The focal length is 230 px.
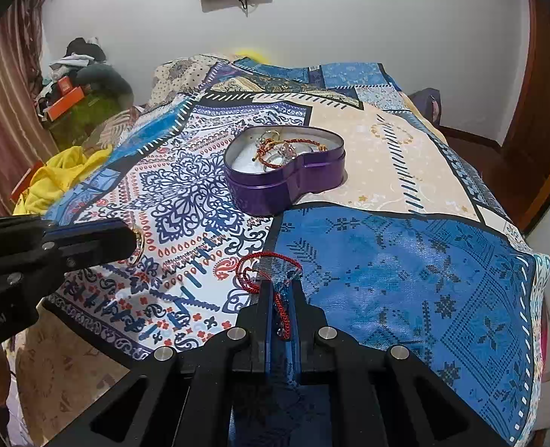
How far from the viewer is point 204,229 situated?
16.7 cm

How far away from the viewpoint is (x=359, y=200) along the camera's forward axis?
16.7 cm

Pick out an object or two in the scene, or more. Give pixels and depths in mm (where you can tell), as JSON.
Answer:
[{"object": "yellow cloth", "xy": [53, 180]}, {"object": "red cord bracelet", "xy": [261, 271]}, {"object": "patterned bedspread", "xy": [193, 192], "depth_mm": 184}, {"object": "tin", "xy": [283, 180], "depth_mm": 156}]

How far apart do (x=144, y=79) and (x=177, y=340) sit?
1809 mm

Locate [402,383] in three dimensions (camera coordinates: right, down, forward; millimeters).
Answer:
(38, 47, 49)

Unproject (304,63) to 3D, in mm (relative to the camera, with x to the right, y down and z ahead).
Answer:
(173, -966, 1158)

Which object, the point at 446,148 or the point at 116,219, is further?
the point at 446,148

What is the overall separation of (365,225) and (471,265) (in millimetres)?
75

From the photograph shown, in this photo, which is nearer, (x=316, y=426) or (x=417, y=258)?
(x=316, y=426)

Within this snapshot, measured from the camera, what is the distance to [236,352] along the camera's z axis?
0.070 meters

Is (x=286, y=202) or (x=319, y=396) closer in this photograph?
(x=319, y=396)

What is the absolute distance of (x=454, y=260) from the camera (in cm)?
10.4

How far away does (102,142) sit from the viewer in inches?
32.13

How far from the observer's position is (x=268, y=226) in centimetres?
16.2

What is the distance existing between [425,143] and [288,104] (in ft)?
0.602

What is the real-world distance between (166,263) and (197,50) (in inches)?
60.51

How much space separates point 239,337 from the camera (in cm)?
7.5

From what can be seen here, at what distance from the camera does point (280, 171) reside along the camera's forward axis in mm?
151
